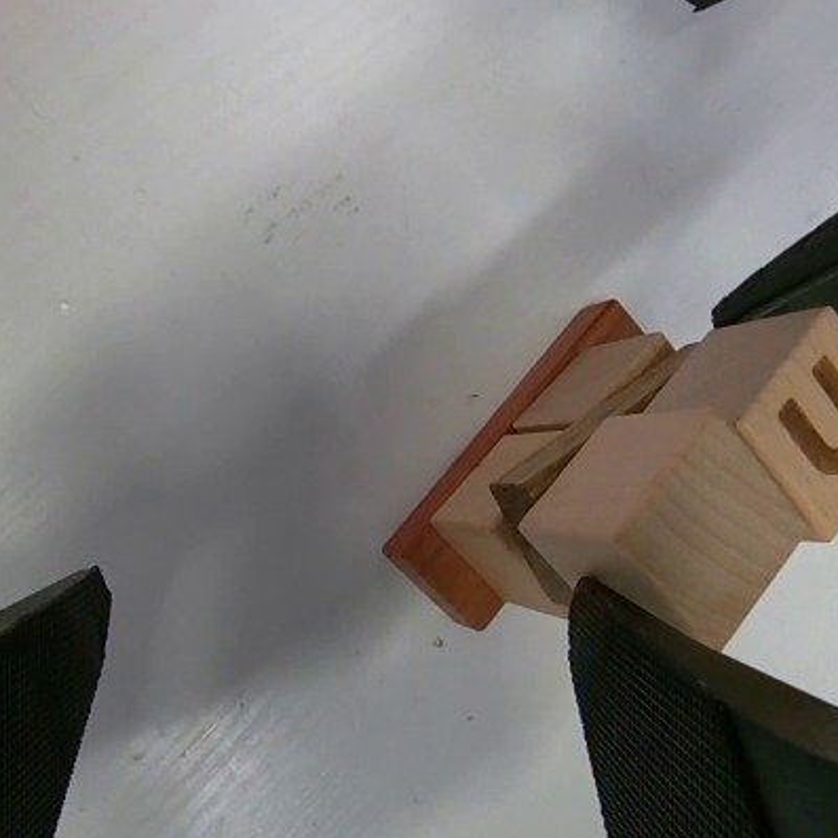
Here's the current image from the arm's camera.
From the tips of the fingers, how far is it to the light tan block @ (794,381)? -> Around 0.087 meters, I'd say.
